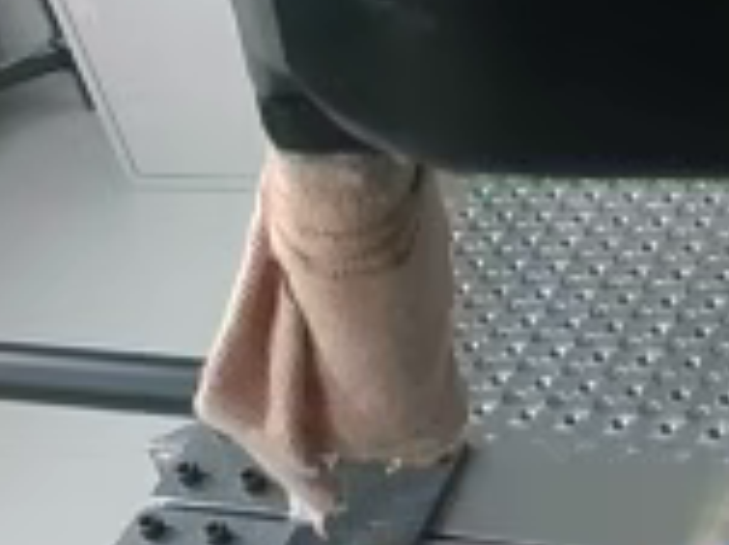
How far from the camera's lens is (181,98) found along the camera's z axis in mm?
2102

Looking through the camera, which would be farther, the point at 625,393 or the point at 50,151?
the point at 50,151

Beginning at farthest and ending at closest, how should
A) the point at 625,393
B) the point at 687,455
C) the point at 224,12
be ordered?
the point at 224,12, the point at 625,393, the point at 687,455

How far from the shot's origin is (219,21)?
78.01 inches

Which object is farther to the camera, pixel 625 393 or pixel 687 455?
pixel 625 393

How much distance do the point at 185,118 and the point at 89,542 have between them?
0.671m

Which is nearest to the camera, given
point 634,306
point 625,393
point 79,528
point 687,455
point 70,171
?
point 687,455

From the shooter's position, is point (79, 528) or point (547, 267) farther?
point (79, 528)

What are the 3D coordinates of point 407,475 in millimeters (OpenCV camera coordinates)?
(17, 79, 573)

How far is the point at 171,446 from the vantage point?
2.161 ft

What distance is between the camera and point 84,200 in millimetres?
2257

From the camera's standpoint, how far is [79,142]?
2.408 m

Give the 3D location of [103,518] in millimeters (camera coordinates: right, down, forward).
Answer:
(-296, 283, 1735)

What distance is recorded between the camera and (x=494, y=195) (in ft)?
2.410

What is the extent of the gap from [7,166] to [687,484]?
199.7cm

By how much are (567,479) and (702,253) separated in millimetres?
151

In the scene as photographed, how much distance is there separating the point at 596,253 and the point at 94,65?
155.4 centimetres

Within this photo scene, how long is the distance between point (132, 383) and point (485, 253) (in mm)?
184

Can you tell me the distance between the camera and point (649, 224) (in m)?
0.680

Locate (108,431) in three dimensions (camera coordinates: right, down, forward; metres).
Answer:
(-0.313, 0.198, 1.874)

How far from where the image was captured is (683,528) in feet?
1.700

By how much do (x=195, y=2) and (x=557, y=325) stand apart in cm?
142.6

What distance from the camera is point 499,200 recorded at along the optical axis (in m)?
0.730
